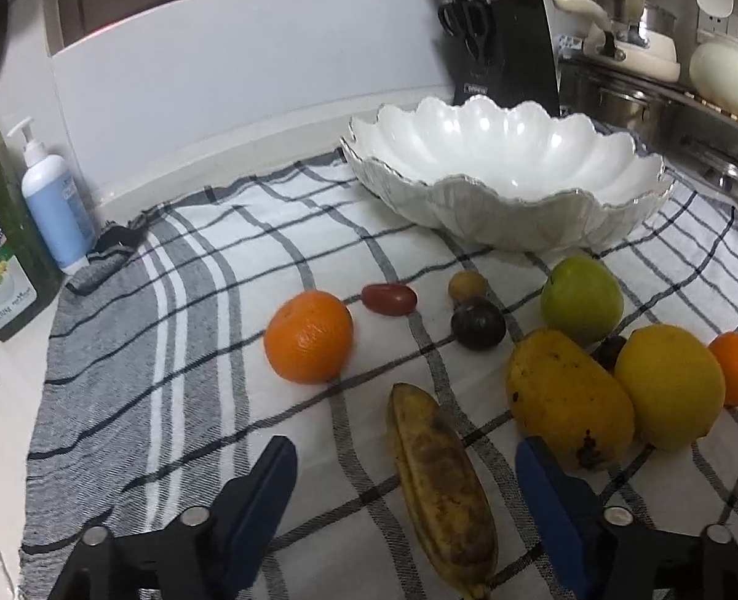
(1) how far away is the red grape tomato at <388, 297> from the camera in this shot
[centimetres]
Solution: Its depth is about 21.8 cm.
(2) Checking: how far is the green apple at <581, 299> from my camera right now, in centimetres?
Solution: Around 17.1 cm.
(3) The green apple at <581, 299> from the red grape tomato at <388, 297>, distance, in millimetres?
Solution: 107 mm or so.
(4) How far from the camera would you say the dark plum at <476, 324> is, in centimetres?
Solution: Close to 19.0 cm.
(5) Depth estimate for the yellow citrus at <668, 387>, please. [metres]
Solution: Roughly 0.118 m from the viewpoint.
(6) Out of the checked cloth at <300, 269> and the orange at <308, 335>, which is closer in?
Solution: The orange is nearer.
